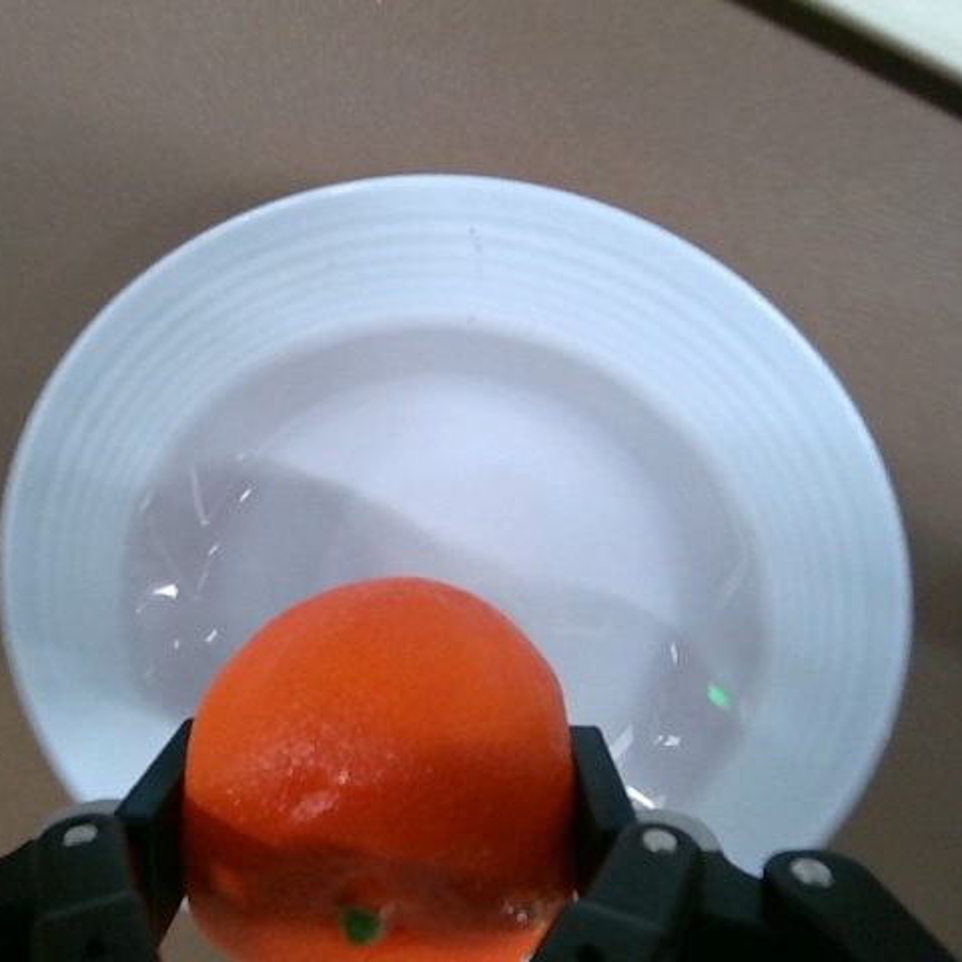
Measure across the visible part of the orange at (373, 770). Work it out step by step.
True size ~ 6.4 cm
Opposite edges: (185, 770), (574, 770)
Size in the image = 574 - 185 = 389 px
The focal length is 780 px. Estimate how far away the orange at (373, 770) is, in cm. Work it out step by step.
Depth = focal length * true size / size in the image = 780 * 6.4 / 389 = 12.8 cm
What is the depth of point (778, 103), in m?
0.170
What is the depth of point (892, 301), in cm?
18.1
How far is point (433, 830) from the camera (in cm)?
11.6
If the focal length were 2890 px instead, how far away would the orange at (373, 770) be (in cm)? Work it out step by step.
Depth = focal length * true size / size in the image = 2890 * 6.4 / 389 = 47.5 cm
